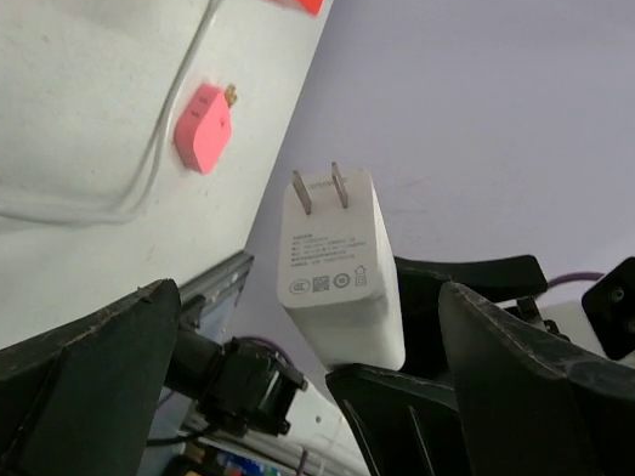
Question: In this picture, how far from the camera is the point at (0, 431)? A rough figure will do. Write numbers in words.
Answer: seventy-one millimetres

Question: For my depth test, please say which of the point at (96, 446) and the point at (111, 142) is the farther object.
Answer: the point at (111, 142)

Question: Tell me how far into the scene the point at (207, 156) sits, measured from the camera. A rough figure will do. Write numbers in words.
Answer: three hundred eighty-eight millimetres

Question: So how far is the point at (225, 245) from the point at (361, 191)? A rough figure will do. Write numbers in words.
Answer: four hundred seventy-four millimetres

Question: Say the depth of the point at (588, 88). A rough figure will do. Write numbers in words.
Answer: six hundred fifty-seven millimetres

